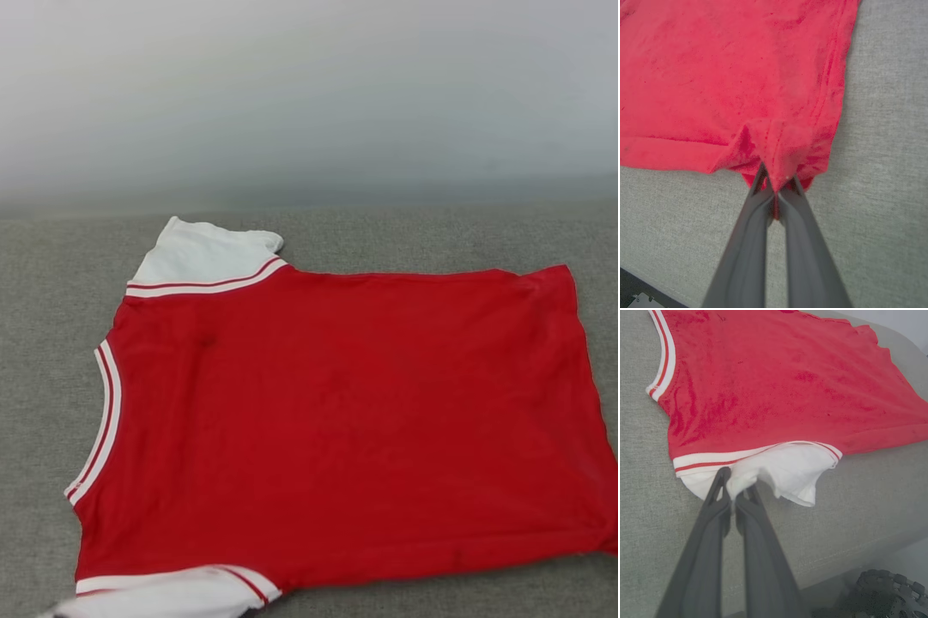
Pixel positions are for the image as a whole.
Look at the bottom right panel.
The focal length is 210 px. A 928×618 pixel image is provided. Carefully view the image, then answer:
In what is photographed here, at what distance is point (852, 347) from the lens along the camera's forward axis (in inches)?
15.71

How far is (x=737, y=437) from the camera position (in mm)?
219

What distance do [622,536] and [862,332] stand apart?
551 millimetres

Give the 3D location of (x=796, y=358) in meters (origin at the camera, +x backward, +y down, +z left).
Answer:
(-0.313, -0.158, -0.034)

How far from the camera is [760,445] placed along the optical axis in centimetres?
22.4

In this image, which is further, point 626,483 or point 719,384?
point 719,384

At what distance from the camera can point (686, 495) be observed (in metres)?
0.182

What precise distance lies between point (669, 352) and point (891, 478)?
0.325 metres

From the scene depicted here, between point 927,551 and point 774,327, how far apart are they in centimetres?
110.8

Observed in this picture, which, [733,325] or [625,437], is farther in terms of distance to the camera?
[733,325]

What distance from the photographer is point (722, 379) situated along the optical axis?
23.7cm

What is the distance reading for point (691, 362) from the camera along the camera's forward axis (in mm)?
228

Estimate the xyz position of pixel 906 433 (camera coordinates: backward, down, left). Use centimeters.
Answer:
(-31.0, -4.3, -17.9)

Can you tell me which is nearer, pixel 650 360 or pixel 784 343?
pixel 650 360

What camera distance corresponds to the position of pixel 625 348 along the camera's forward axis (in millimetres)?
202

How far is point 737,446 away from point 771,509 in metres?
0.074

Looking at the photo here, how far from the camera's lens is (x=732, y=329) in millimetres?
286
